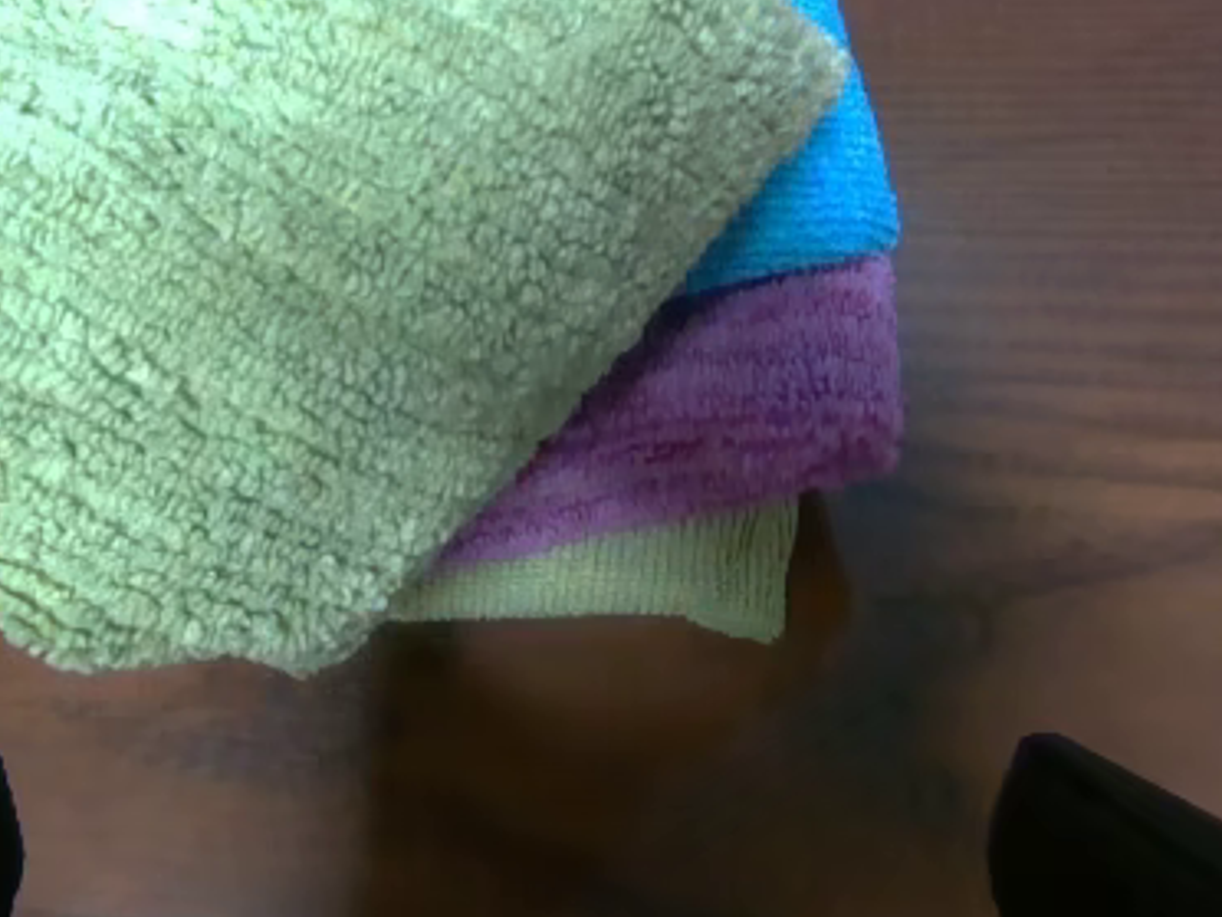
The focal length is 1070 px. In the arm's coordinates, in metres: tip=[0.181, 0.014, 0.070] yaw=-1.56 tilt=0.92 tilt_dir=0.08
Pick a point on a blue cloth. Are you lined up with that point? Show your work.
Blue cloth: at (822, 215)
Spot straight below the gripper: (520, 857)
Error right in the image ≈ 0.045 m
Error up in the image ≈ 0.077 m
Image right, in the arm's axes = (cos(yaw), sin(yaw)) = (cos(-1.56), sin(-1.56)) = (0.011, -1.000)
Image up, in the arm's axes = (-sin(yaw), cos(yaw)) = (1.000, 0.011)
Move = error right × image right + error up × image up = 0.045 × (0.011, -1.000) + 0.077 × (1.000, 0.011) = (0.077, -0.044) m
Goal = tip + move = (0.181, 0.014) + (0.077, -0.044) = (0.258, -0.030) m
Length of the move = √(0.077² + (-0.044)²) = 0.089 m
Lined up (within 0.02 m)? 0.089 ≥ 0.02, so no
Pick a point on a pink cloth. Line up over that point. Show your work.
Pink cloth: at (744, 412)
Spot straight below the gripper: (520, 857)
Error right in the image ≈ 0.035 m
Error up in the image ≈ 0.056 m
Image right, in the arm's axes = (cos(yaw), sin(yaw)) = (cos(-1.56), sin(-1.56)) = (0.011, -1.000)
Image up, in the arm's axes = (-sin(yaw), cos(yaw)) = (1.000, 0.011)
Move = error right × image right + error up × image up = 0.035 × (0.011, -1.000) + 0.056 × (1.000, 0.011) = (0.056, -0.034) m
Goal = tip + move = (0.181, 0.014) + (0.056, -0.034) = (0.237, -0.020) m
Length of the move = √(0.056² + (-0.034)²) = 0.066 m
Lined up before moving (within 0.02 m)? 0.066 ≥ 0.02, so no
